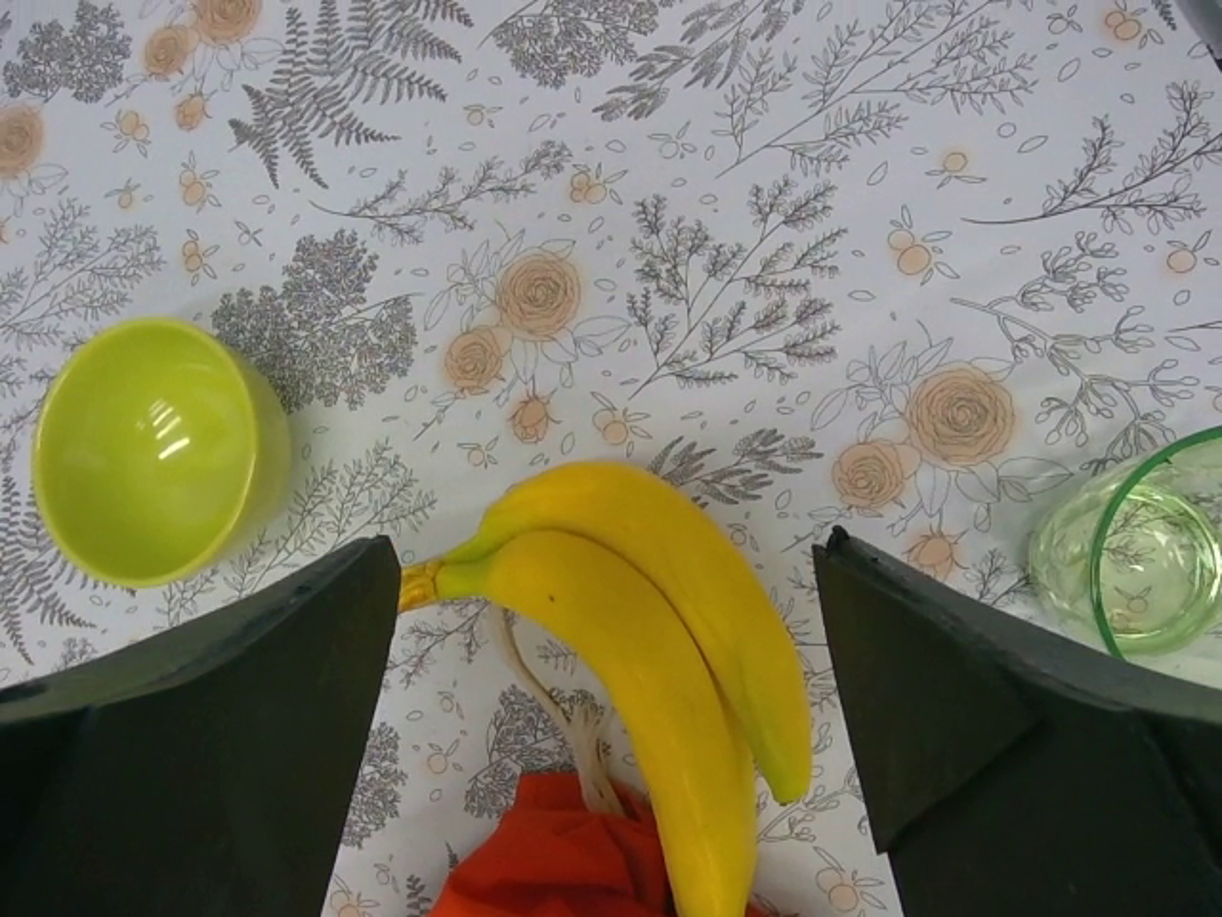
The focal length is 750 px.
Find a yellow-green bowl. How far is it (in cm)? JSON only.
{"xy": [163, 434], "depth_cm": 34.0}
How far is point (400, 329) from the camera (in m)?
0.34
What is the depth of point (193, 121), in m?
0.38
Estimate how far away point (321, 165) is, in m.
0.36
